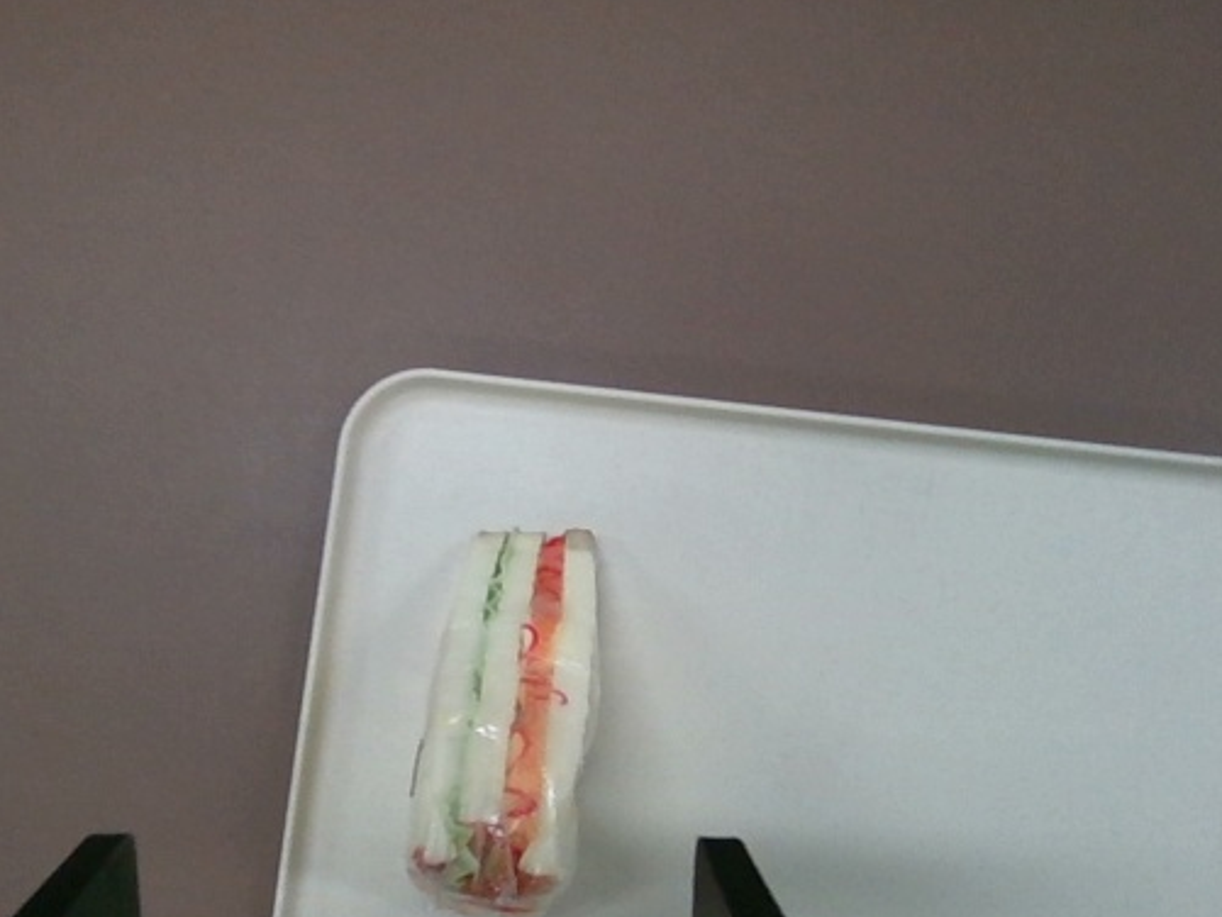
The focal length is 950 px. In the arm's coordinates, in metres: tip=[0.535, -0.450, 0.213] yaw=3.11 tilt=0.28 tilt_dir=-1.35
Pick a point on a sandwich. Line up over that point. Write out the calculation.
Sandwich: at (508, 723)
Going straight down, the gripper lands at: (489, 754)
Error right in the picture ~ 0.006 m
Error up in the picture ~ 0.009 m
Picture right, in the arm's axes = (cos(yaw), sin(yaw)) = (cos(3.11), sin(3.11)) = (-1.000, 0.032)
Picture up, in the arm's axes = (-sin(yaw), cos(yaw)) = (-0.032, -1.000)
Move = error right * picture right + error up * picture up = 0.006 * (-1.000, 0.032) + 0.009 * (-0.032, -1.000) = (-0.006, -0.009) m
New position = tip + move = (0.535, -0.450) + (-0.006, -0.009) = (0.529, -0.459) m
Length of the move = sqrt((-0.006)**2 + (-0.009)**2) = 0.011 m
Already lined up (within 0.02 m)? 0.011 < 0.02, so yes
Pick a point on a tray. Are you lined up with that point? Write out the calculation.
Tray: at (925, 681)
Going straight down, the gripper lands at: (489, 754)
Error right in the picture ~ 0.161 m
Error up in the picture ~ 0.019 m
Picture right, in the arm's axes = (cos(yaw), sin(yaw)) = (cos(3.11), sin(3.11)) = (-1.000, 0.032)
Picture up, in the arm's axes = (-sin(yaw), cos(yaw)) = (-0.032, -1.000)
Move = error right * picture right + error up * picture up = 0.161 * (-1.000, 0.032) + 0.019 * (-0.032, -1.000) = (-0.162, -0.014) m
New position = tip + move = (0.535, -0.450) + (-0.162, -0.014) = (0.373, -0.464) m
Length of the move = sqrt((-0.162)**2 + (-0.014)**2) = 0.163 m
Lined up (within 0.02 m)? 0.163 >= 0.02, so no
